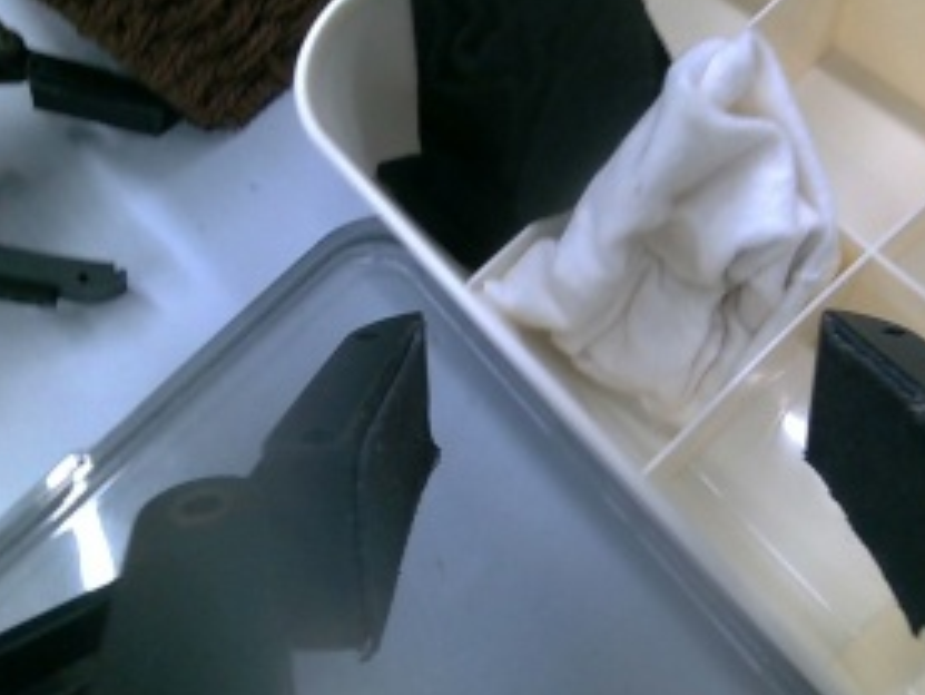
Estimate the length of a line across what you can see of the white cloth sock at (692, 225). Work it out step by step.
Real span ≈ 4.9 cm
Edges: (612, 157), (795, 313)
Span in pixels = √((795 - 612)² + (313 - 157)²) = 240 px
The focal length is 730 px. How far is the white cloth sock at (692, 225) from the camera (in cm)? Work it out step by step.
Depth = focal length · real span / span in pixels = 730 · 4.9 / 240 = 14.9 cm
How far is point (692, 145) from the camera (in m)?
0.13
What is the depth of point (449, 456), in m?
0.20
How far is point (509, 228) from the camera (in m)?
0.17
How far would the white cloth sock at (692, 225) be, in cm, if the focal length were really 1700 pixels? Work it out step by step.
Depth = focal length · real span / span in pixels = 1700 · 4.9 / 240 = 34.7 cm
